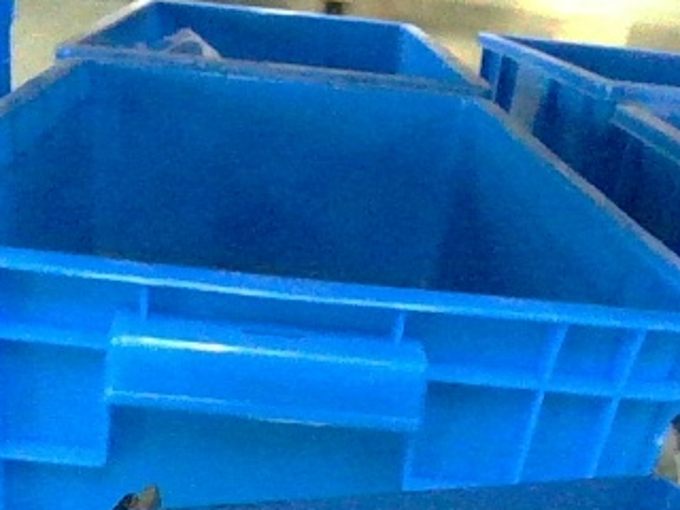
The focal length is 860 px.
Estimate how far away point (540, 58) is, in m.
0.85
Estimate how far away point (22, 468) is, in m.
0.30
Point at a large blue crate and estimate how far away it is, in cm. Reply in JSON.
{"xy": [262, 294], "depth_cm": 26.2}
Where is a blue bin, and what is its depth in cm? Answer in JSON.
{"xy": [281, 39], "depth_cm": 109.0}
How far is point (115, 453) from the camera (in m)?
0.30
